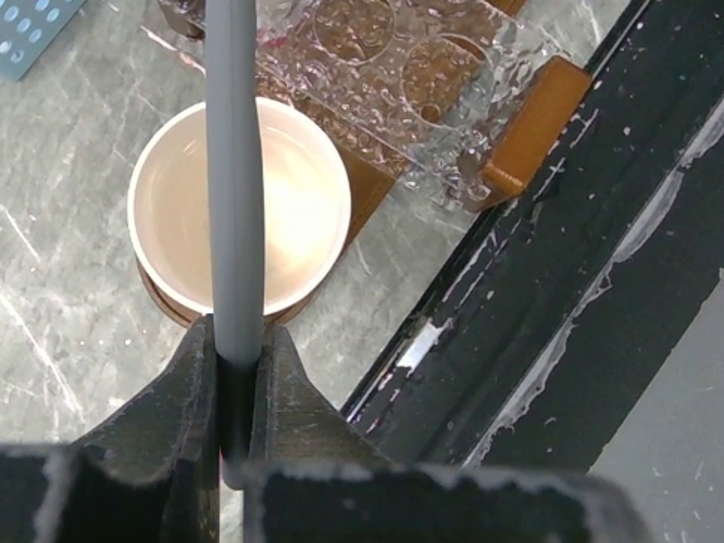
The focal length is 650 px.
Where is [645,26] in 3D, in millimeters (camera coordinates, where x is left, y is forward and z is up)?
(-156, 378, 137)

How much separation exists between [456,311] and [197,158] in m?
0.18

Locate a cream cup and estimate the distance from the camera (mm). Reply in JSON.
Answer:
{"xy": [309, 203], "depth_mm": 241}

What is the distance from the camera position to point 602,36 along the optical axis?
37.6cm

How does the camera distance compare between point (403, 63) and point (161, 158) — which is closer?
point (161, 158)

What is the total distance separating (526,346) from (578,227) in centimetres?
7.2

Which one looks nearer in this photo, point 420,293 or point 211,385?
point 211,385

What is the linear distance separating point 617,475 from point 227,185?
1.095 feet

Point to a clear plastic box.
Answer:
(391, 39)

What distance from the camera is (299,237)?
24.1 centimetres

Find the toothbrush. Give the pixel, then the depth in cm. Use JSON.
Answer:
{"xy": [232, 123], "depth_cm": 9.7}

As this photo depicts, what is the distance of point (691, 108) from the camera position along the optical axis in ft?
1.24

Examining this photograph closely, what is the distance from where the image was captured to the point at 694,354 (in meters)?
0.37

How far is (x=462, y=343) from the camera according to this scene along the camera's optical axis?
0.36 metres

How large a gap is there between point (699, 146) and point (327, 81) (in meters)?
0.22

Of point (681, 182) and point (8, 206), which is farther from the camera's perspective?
point (681, 182)

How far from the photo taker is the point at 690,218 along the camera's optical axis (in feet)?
1.23

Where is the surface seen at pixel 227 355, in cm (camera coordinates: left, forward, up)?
(2.4, 11.1, -1.5)

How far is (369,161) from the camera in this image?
307 millimetres

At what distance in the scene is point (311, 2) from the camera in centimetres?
27.6
